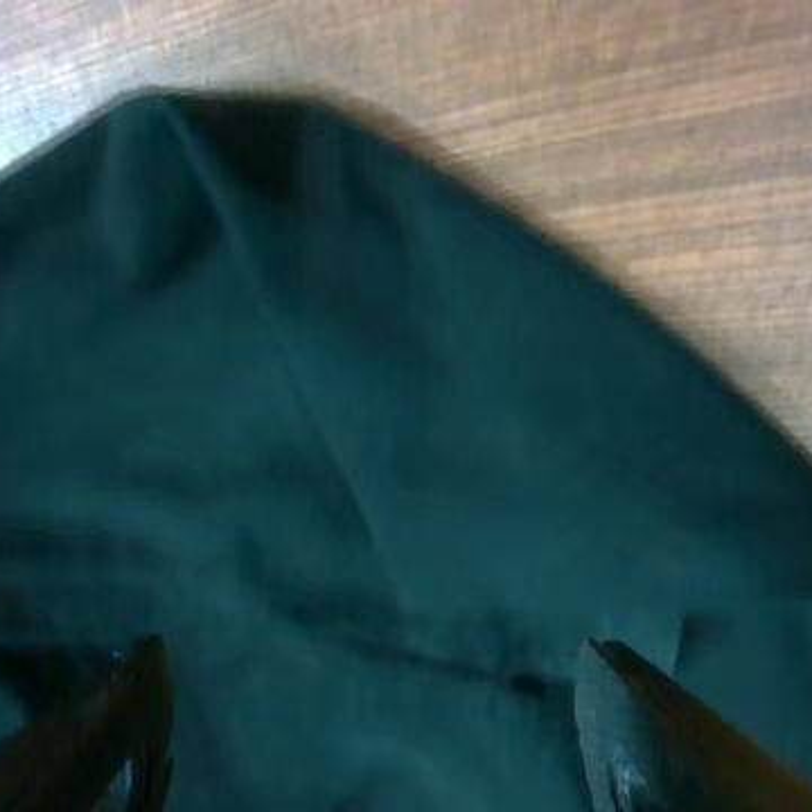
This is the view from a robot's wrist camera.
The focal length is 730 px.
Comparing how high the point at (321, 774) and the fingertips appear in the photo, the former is lower.
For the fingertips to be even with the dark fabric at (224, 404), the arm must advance 4.4 in.
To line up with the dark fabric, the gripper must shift left.
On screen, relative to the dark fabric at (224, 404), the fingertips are lower.
